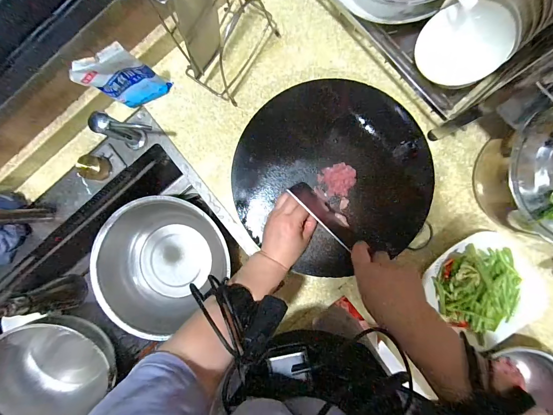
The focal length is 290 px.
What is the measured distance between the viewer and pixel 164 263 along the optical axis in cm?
78.4

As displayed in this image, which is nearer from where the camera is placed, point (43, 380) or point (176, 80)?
point (176, 80)

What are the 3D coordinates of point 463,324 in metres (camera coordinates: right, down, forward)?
(0.326, 0.204, 0.502)

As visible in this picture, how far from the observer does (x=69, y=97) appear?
52.3 centimetres

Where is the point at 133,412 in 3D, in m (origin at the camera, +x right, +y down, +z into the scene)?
(-0.125, 0.179, 0.253)

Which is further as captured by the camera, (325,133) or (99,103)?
(99,103)

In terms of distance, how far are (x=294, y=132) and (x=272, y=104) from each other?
0.201ft

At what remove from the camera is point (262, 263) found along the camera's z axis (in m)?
0.45

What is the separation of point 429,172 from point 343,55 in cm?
27.0

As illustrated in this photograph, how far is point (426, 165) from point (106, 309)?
781 mm

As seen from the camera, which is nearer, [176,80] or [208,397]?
[208,397]

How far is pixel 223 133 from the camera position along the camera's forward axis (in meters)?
0.57

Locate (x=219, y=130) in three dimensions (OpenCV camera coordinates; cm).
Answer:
(-11.3, -15.3, 57.2)

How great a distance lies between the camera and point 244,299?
1.308 ft

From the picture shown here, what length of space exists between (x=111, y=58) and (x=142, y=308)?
23.13 inches

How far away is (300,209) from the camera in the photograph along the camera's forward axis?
1.497 ft

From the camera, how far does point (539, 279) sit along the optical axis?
1.690 ft

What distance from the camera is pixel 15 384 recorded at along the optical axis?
0.67 meters

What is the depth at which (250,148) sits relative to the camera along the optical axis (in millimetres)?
528

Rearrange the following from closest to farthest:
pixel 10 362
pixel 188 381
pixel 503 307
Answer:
pixel 188 381 < pixel 503 307 < pixel 10 362

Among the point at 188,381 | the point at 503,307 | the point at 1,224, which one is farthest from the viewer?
the point at 1,224

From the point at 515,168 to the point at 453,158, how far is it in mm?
128

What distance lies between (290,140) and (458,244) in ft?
1.16
